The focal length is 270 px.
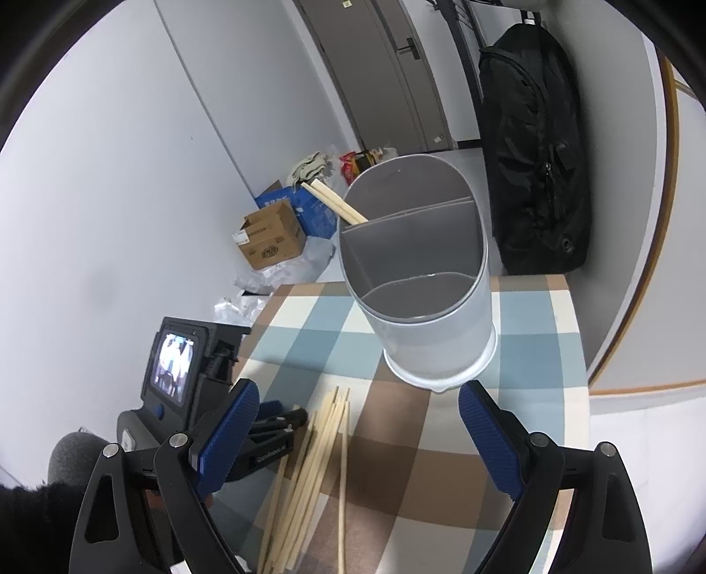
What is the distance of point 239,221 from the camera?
3.977ft

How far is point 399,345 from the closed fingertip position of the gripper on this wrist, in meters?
0.081

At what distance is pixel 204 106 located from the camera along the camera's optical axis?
903mm

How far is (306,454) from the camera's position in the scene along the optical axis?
0.768ft

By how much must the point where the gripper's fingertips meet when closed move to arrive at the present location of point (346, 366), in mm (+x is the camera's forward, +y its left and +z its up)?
(171, 16, -31)

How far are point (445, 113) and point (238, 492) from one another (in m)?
2.549

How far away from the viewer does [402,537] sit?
153 mm

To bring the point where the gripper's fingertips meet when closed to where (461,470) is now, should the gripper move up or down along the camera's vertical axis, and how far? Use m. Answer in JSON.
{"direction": "down", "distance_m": 0.095}

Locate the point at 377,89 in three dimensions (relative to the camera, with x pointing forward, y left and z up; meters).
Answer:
(1.799, -0.152, 1.870)

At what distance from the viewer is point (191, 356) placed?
0.143 meters

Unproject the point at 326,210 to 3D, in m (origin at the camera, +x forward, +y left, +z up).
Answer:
(1.411, 0.182, 0.522)

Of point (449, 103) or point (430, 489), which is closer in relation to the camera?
point (430, 489)

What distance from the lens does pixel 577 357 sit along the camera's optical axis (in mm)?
196

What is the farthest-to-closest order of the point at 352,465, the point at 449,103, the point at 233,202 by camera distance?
the point at 449,103 → the point at 233,202 → the point at 352,465

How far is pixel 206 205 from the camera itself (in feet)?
3.382

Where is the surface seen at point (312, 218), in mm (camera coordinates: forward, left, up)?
(1321, 240, 448)

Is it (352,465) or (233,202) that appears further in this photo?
(233,202)

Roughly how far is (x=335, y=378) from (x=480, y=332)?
0.165 m

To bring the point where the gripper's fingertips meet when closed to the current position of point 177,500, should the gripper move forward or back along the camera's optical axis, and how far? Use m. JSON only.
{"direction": "back", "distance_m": 0.086}

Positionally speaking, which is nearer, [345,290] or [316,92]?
[345,290]

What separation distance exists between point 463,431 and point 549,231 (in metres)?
0.321

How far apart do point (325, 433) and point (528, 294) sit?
27.0cm

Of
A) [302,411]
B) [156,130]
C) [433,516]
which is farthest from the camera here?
[156,130]

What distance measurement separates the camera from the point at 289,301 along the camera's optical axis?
425 mm

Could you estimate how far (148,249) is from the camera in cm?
79.9

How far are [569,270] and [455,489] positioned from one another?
0.409 meters

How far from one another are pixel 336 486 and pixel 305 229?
1.285 m
